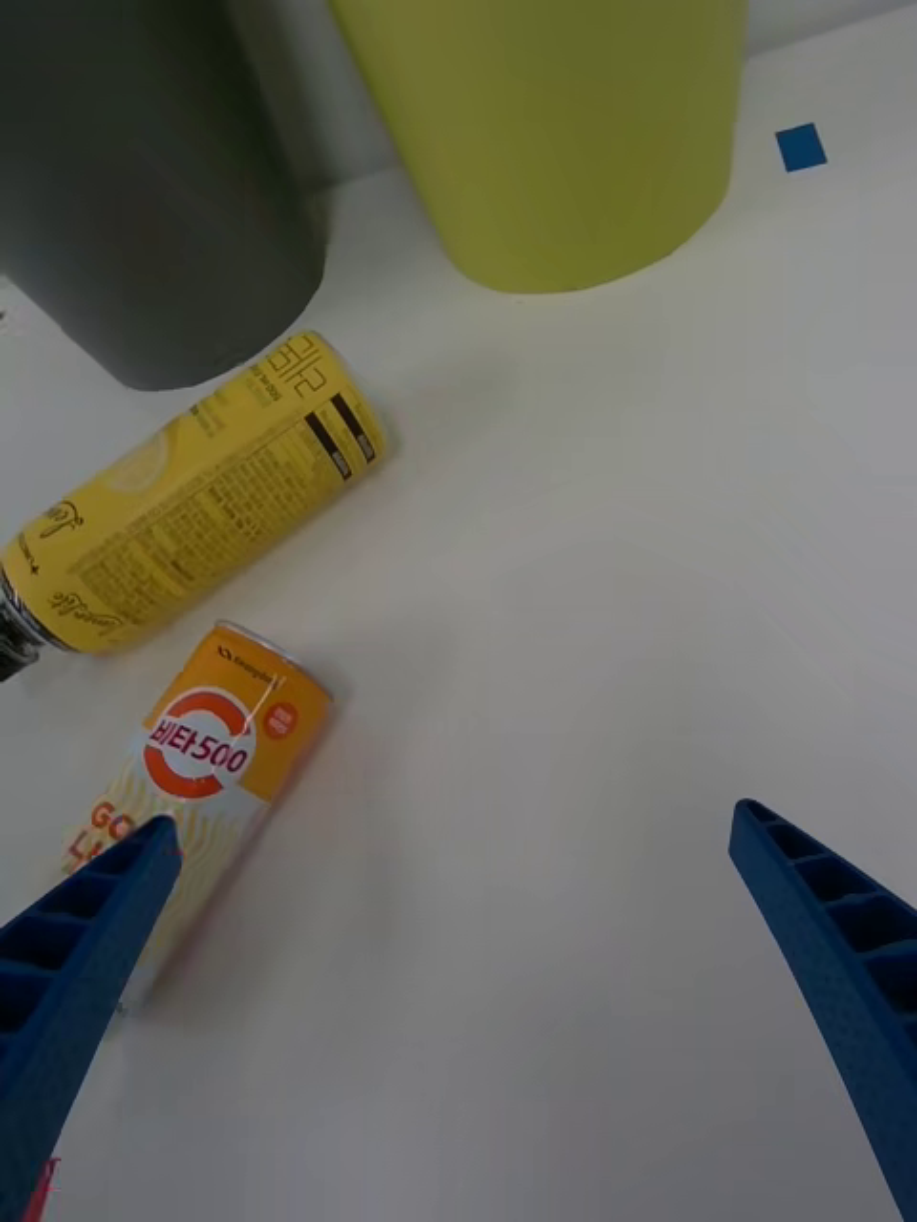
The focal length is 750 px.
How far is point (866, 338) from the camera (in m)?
0.306
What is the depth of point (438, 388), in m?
0.368
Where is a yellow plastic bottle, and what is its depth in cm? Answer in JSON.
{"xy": [243, 468], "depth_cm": 30.2}
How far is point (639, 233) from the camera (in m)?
0.350
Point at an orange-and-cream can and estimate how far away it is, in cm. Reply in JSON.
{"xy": [218, 749], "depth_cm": 24.1}
